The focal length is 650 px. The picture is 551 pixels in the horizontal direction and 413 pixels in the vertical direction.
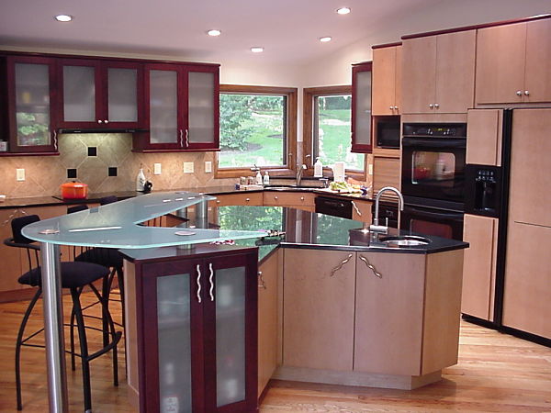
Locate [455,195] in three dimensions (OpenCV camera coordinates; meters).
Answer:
(1.46, -0.09, 5.26)

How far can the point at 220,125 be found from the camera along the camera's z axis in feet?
24.6

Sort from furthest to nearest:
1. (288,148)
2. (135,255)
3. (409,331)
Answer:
1. (288,148)
2. (409,331)
3. (135,255)

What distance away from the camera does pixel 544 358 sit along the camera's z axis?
14.9 ft

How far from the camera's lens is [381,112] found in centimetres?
616

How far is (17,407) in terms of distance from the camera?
144 inches

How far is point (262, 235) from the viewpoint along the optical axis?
2996mm

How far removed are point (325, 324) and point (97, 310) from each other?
241 cm

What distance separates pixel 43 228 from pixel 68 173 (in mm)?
3760

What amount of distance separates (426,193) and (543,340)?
1.49 metres

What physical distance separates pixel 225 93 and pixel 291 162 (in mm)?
1214

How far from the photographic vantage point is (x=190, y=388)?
324cm

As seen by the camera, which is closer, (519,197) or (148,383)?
(148,383)

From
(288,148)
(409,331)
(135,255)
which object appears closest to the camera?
(135,255)

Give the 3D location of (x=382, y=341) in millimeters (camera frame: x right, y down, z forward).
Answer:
(638, 808, 3854)

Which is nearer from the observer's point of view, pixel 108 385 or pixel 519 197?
pixel 108 385

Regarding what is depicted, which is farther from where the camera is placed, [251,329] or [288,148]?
[288,148]

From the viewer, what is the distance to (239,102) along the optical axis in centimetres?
762

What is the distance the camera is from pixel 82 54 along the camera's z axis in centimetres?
634

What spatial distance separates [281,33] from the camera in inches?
252

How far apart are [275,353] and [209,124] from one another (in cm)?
358

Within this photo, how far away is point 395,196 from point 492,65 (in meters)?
1.65

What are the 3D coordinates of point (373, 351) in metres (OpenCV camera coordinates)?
(0.59, 0.87, 3.88)
